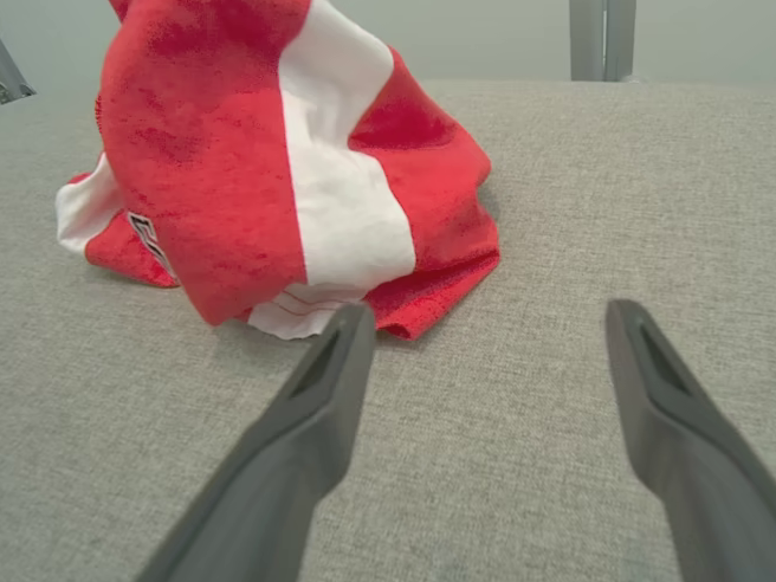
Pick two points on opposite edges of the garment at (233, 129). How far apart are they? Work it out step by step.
Physical size ~ 13.7 cm
Endpoints: (96, 116), (485, 155)
Apparent size = sqrt((485 - 96)**2 + (155 - 116)**2) = 391 px
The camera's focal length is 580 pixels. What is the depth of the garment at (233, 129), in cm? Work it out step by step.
Distance from the camera = focal length * physical size / apparent size = 580 * 13.7 / 391 = 20.3 cm
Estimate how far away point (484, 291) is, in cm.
22.2
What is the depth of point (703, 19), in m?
0.615
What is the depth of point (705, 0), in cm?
60.4
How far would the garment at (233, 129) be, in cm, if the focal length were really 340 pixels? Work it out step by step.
Distance from the camera = focal length * physical size / apparent size = 340 * 13.7 / 391 = 11.9 cm
